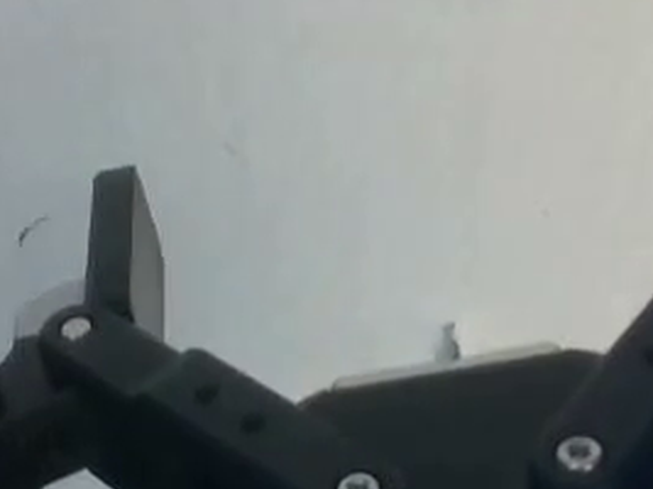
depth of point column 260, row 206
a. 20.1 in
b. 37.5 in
a
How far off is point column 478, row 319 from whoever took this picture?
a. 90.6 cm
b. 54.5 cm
b
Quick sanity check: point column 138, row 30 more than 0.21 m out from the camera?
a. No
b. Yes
b
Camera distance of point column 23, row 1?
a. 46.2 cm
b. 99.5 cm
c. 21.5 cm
a
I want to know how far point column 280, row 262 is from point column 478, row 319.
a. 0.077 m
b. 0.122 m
a
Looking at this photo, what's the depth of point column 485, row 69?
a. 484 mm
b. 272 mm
a
